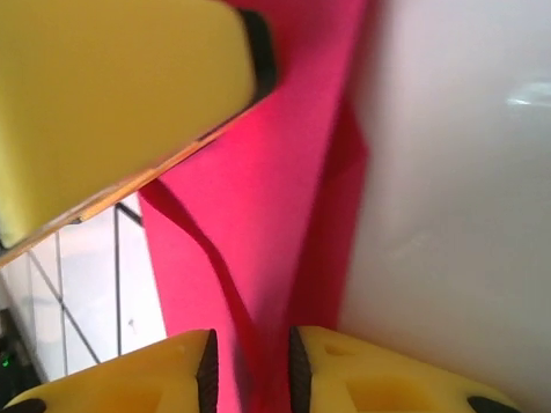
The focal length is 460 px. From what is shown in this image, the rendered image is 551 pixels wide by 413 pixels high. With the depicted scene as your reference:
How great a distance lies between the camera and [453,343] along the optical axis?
0.08m

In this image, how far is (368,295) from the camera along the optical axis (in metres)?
0.09

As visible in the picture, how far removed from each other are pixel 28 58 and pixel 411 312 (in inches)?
2.81

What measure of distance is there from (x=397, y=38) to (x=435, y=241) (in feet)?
0.11

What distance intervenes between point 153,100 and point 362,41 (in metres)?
0.04

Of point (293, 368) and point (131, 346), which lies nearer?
point (293, 368)

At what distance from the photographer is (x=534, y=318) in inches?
2.65

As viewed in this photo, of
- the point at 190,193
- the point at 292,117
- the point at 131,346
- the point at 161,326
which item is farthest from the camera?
the point at 131,346

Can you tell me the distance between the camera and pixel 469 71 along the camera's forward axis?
68 millimetres

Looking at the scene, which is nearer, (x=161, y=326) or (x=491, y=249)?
(x=491, y=249)

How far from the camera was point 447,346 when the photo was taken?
0.08 m

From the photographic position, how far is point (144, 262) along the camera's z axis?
173 millimetres

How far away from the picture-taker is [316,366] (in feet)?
0.25

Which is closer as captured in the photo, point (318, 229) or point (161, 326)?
point (318, 229)

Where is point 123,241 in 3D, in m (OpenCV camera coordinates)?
(-0.064, 0.014, 0.188)

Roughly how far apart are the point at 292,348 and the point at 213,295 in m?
0.04

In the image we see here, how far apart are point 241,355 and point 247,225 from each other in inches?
1.39

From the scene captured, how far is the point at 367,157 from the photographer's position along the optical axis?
0.08 metres

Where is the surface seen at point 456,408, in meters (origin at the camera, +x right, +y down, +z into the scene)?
(0.024, 0.027, 0.064)

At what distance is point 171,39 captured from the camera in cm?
5.9

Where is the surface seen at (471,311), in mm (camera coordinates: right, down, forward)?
(31, 16, 74)

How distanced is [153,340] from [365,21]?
0.14m

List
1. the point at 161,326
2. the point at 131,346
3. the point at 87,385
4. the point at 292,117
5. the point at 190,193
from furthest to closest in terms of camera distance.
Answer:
1. the point at 131,346
2. the point at 161,326
3. the point at 190,193
4. the point at 292,117
5. the point at 87,385
